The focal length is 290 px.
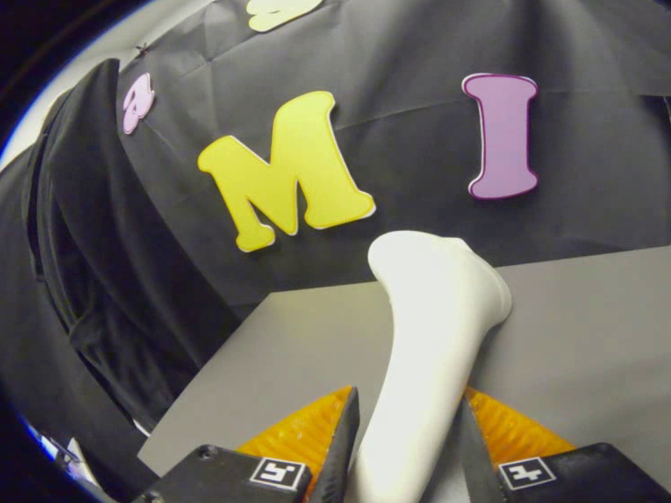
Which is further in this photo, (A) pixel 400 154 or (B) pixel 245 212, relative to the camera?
(B) pixel 245 212

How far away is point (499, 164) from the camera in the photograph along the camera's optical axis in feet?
1.66

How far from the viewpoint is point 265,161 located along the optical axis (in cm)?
67.4

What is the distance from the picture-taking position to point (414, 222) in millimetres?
637

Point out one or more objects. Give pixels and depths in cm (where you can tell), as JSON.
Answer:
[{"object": "plain grey bench", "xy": [636, 354]}, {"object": "steamer handle", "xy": [411, 399]}, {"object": "black cloth wall", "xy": [600, 138], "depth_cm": 34.7}, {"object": "white garment steamer", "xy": [425, 354]}]

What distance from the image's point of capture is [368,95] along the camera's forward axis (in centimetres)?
51.6

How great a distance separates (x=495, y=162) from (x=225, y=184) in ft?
2.20

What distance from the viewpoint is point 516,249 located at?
58.5 centimetres

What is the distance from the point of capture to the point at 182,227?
91.5 centimetres

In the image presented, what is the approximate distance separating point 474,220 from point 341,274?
37.9cm

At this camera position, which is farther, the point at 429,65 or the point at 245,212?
the point at 245,212

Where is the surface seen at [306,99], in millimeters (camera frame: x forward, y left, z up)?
(562, 89, 389)

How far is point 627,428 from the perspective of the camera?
0.167ft

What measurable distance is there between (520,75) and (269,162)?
0.60 meters

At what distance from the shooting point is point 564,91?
0.34 meters

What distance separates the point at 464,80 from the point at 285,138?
0.41 meters

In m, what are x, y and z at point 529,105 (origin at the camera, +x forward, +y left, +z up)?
(0.409, -0.352, 0.355)
